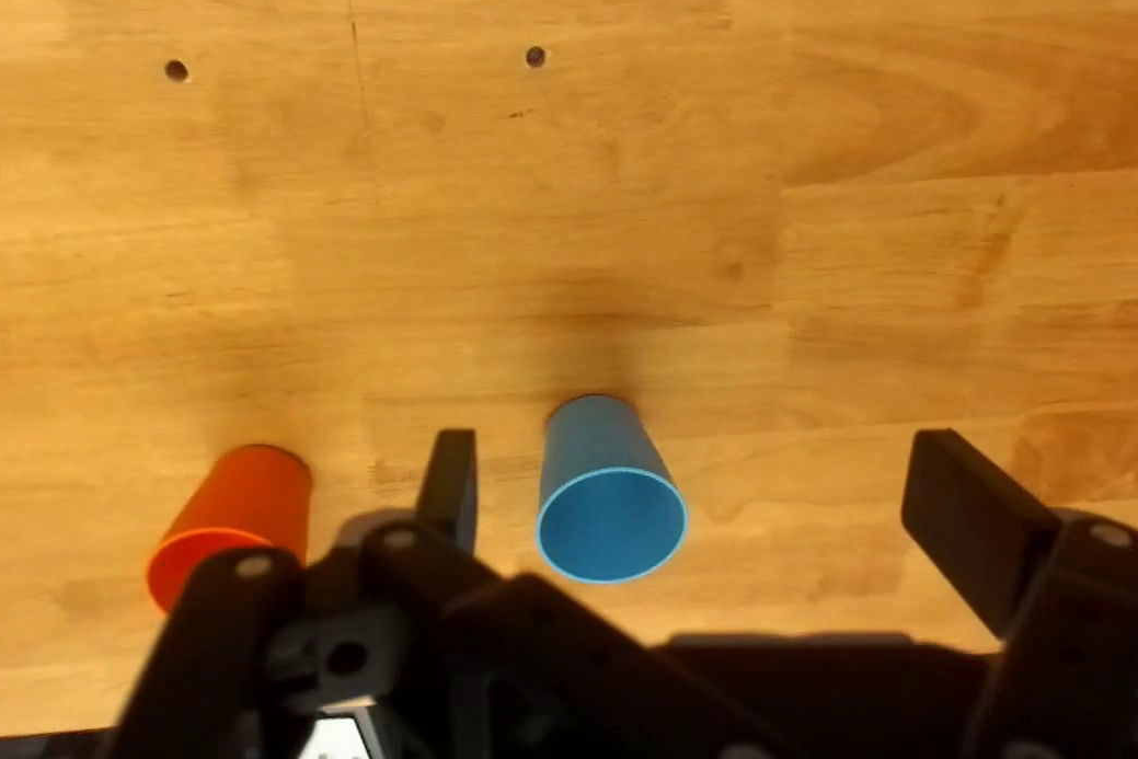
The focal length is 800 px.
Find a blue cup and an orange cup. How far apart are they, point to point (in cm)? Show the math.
Blue cup: at (604, 441), depth ≈ 40.6 cm
Orange cup: at (244, 501), depth ≈ 41.4 cm
Difference in the image plane ≈ 18.7 cm
Depth difference = 41.4 − 40.6 = 0.8 cm
Distance = √(difference in the image plane² + depth difference²) = √(18.7² + 0.8²) = 18.7 cm
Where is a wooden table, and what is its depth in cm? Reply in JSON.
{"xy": [562, 213], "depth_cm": 40.6}
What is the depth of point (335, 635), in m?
0.110
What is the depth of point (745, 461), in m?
0.497
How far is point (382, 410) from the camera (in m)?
0.459
